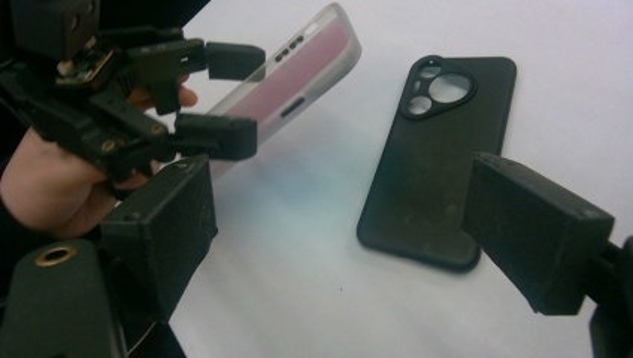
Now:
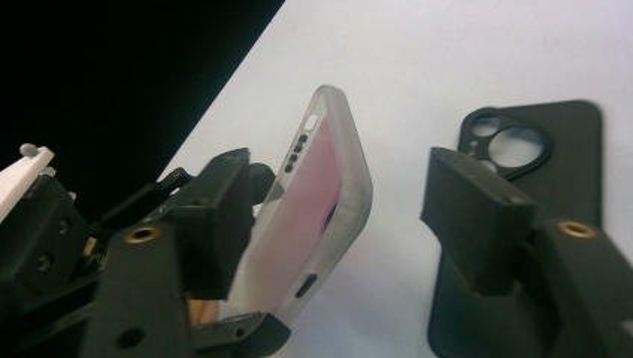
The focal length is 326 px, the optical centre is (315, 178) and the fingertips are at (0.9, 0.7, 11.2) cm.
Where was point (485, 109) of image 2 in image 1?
[432, 57]
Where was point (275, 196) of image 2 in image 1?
[256, 78]
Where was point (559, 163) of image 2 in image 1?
[476, 104]
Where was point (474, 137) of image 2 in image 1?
[418, 78]
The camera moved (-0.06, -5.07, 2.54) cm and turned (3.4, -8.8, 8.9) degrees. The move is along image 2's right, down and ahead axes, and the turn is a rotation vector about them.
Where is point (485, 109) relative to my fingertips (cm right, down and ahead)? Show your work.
Match in image 1: (432, 57)
Lens distortion: small
With the camera's turn undone = (432, 57) rotated by (-3.4, 8.8, -8.9) degrees = (468, 50)
Parallax in y = 50 - 109 = -59 px
Pixels from centre = 50 - 178 = -128 px
Depth = (focal length × move down - pixels from centre × move ahead) / parallax = (326 × (-5.07) - (-128) × 2.54) / (-59) = (-1652.82 - (-325.12)) / (-59) = -1327.7 / (-59) = 22.5 cm
Right of the camera = (x - centre x) × depth / focal length = (485 - 315) × 22.5 / 326 = 11.7 cm
Down from the camera = (y - centre y) × depth / focal length = (109 - 178) × 22.5 / 326 = -4.8 cm
Offset = (right, down, depth) - fingertips = (11.7, -4.8, 22.5) - (0.9, 0.7, 11.2) = (10.8, -5.5, 11.3) cm
Between the fingers? no
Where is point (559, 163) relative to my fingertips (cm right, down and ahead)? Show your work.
Match in image 1: (476, 104)
Lens distortion: small
With the camera's turn undone = (476, 104) rotated by (-3.4, 8.8, -8.9) degrees = (527, 89)
Parallax in y = 89 - 163 = -74 px
Pixels from centre = 89 - 178 = -89 px
Depth = (focal length × move down - pixels from centre × move ahead) / parallax = (326 × (-5.07) - (-89) × 2.54) / (-74) = (-1652.82 - (-226.06)) / (-74) = -1426.76 / (-74) = 19.3 cm
Right of the camera = (x - centre x) × depth / focal length = (559 - 315) × 19.3 / 326 = 14.4 cm
Down from the camera = (y - centre y) × depth / focal length = (163 - 178) × 19.3 / 326 = -0.9 cm
Offset = (right, down, depth) - fingertips = (14.4, -0.9, 19.3) - (0.9, 0.7, 11.2) = (13.5, -1.6, 8.1) cm
Between the fingers? no
